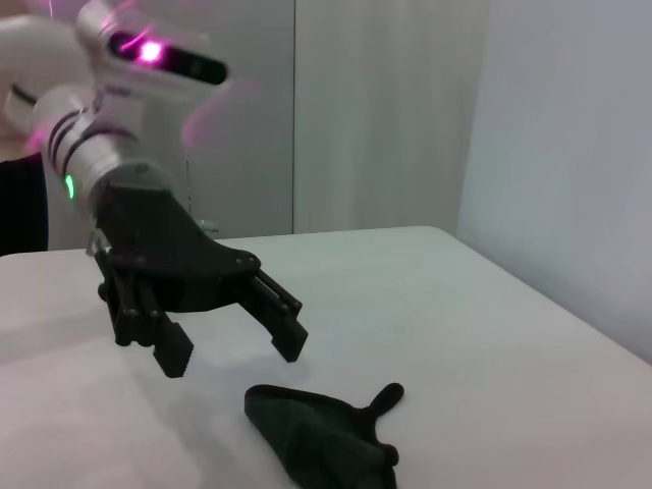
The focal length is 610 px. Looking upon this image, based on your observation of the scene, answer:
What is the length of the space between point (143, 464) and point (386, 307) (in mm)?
307

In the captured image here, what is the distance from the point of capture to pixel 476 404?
1.622ft

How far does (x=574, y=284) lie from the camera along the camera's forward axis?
0.701 m

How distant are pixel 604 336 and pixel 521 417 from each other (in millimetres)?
189

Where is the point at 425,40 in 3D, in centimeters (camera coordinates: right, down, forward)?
(15.5, -34.6, 104.1)

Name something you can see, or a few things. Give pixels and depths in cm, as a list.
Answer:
- black rag (324,439): 39.7 cm

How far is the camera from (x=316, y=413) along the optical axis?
447 millimetres

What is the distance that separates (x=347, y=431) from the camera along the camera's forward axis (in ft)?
1.470

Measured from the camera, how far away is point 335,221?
4.733 feet

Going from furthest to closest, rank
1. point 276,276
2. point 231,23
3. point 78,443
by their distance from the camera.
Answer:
1. point 231,23
2. point 276,276
3. point 78,443

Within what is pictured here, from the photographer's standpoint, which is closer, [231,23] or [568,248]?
[568,248]

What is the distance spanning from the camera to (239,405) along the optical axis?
0.476 m

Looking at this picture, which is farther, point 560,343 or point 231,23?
point 231,23

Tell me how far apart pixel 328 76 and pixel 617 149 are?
2.871ft

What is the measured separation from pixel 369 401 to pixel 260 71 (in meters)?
1.154

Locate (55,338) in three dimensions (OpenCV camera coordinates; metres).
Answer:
(-0.247, 0.082, 0.555)

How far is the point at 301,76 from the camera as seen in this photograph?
154.3 cm

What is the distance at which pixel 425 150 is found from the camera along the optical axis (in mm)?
1066
